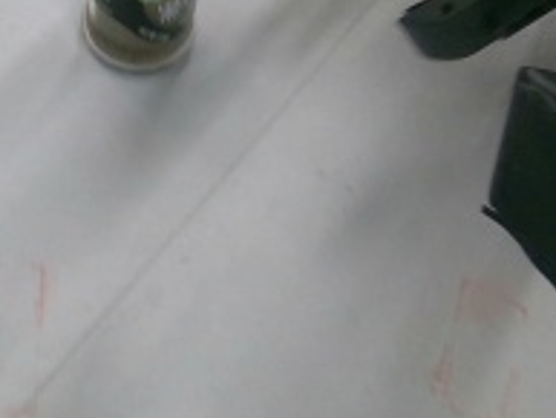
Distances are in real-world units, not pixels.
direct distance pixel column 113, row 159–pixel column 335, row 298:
8.6 centimetres
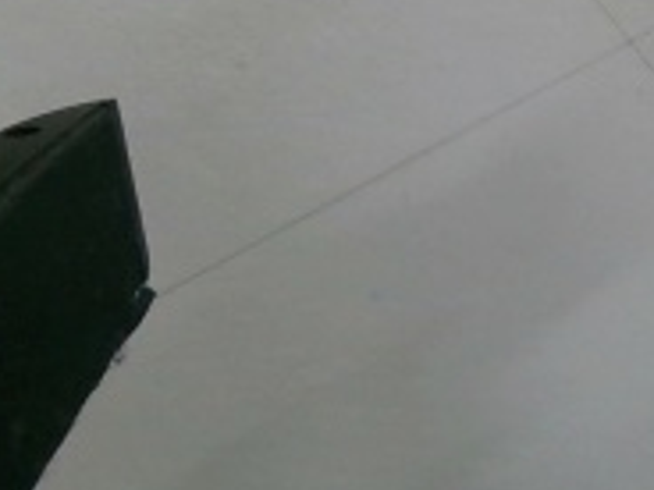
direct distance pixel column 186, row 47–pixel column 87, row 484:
9.9 centimetres
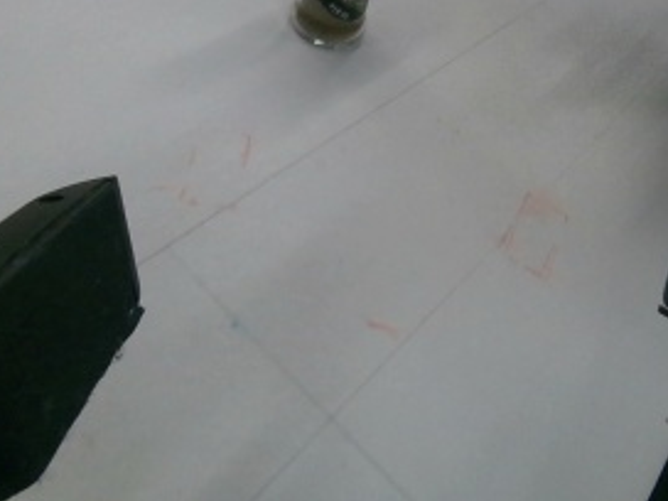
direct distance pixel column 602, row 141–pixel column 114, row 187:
28.7 centimetres
